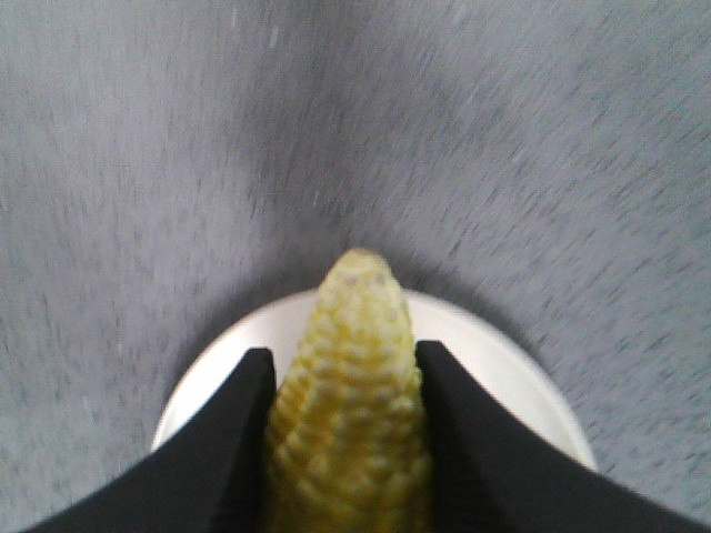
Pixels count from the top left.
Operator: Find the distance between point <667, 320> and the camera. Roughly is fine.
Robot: 25 cm
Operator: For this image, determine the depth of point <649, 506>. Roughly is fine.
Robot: 6 cm
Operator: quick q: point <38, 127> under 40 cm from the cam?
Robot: yes
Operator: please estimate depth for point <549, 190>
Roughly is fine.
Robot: 26 cm
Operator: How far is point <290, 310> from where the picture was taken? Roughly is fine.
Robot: 25 cm
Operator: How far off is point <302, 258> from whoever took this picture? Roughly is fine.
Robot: 27 cm
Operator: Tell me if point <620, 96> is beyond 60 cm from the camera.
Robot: no
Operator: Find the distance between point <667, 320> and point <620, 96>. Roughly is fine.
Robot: 11 cm
